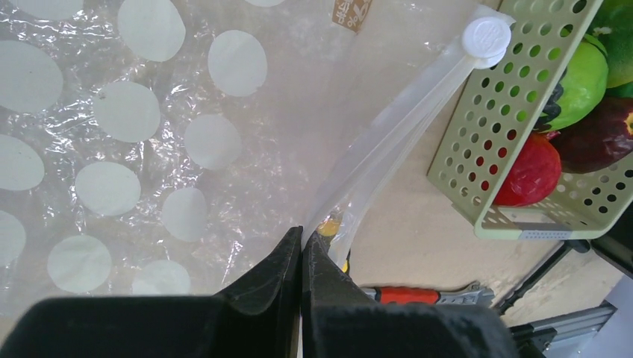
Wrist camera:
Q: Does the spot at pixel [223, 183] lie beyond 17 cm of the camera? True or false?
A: True
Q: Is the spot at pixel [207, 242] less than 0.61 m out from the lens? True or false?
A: True
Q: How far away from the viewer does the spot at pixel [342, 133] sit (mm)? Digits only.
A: 276
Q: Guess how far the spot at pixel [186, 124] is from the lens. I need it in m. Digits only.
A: 0.228
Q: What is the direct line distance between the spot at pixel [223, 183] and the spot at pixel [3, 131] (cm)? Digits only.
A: 13.6
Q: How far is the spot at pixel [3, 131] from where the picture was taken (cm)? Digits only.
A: 19.3
